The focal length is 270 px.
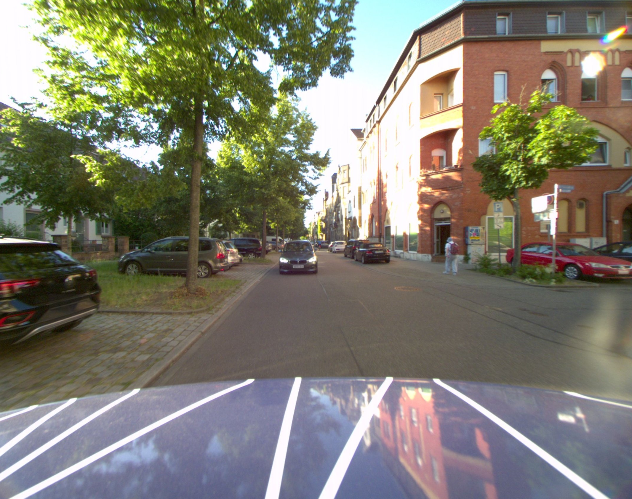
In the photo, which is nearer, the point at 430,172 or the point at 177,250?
the point at 177,250

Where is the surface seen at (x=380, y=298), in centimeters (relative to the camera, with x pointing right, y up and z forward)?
(181, -139, 789)

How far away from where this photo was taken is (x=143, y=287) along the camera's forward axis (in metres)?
8.06

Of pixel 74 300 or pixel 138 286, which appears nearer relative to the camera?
pixel 74 300

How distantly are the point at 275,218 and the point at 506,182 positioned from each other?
2142 cm

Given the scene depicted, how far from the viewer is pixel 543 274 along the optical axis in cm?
1066

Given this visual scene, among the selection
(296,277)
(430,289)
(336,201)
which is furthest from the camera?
(336,201)

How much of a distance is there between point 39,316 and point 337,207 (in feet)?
174

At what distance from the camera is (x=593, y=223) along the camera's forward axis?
16768 mm

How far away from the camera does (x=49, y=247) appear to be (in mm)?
13296

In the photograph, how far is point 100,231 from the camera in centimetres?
2052

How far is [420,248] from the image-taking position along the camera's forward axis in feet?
59.7

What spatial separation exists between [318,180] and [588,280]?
49.3 ft

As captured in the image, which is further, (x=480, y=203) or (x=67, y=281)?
(x=480, y=203)

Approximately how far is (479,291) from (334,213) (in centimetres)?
5530

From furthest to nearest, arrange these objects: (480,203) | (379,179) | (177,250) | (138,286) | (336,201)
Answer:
1. (336,201)
2. (379,179)
3. (480,203)
4. (177,250)
5. (138,286)

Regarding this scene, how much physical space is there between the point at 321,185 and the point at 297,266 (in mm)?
7762

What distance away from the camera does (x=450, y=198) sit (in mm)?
16772

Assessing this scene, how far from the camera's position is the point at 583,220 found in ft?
55.4

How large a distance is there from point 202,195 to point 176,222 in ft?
13.8

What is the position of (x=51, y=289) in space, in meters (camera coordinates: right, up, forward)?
(-3.47, -0.53, 3.32)

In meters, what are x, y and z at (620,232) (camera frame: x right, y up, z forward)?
(17.27, 0.98, 16.58)

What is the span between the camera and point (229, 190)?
16.5 m
